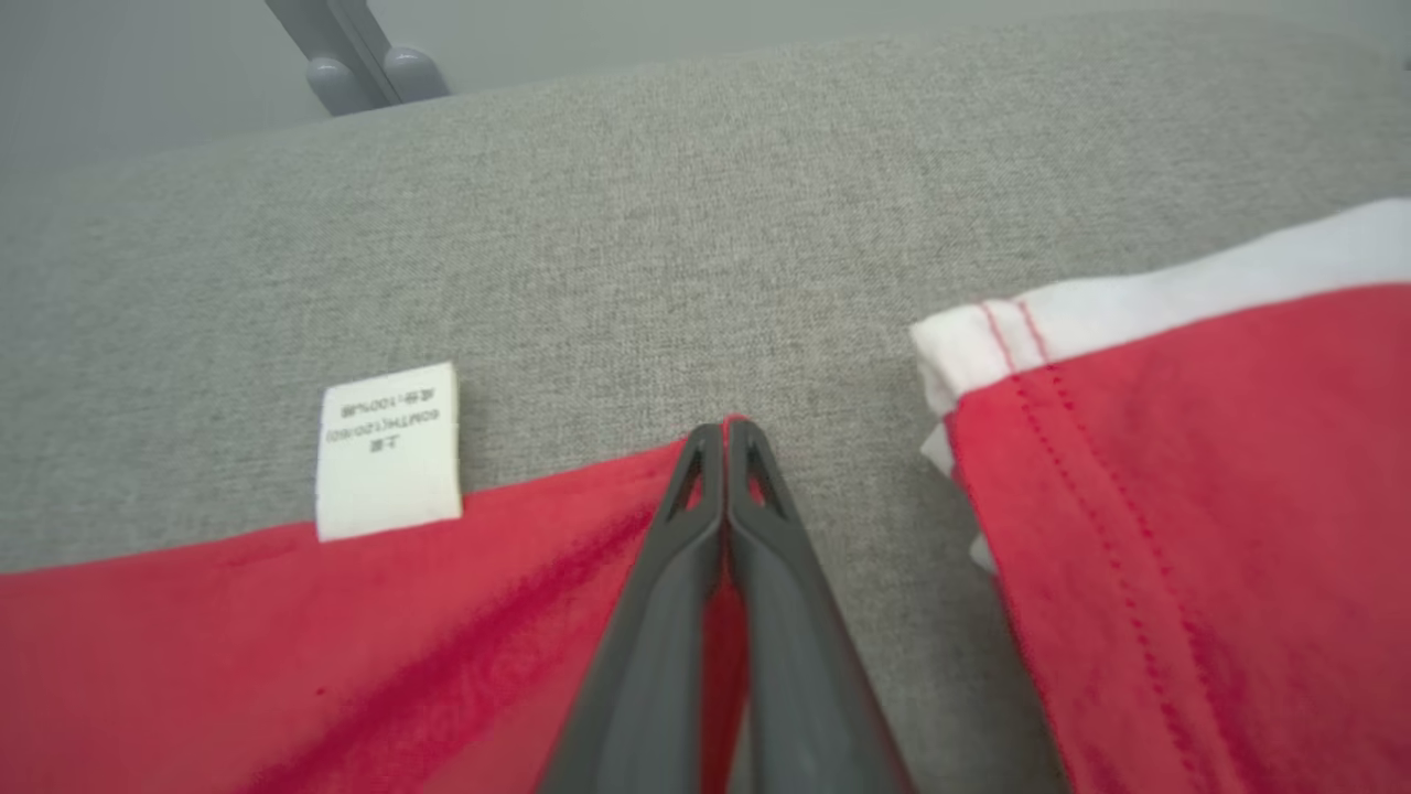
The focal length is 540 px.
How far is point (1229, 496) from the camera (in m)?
0.064
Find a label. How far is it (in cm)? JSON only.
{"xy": [389, 452], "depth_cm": 10.8}
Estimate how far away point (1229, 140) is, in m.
0.152
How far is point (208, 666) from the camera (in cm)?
9.2
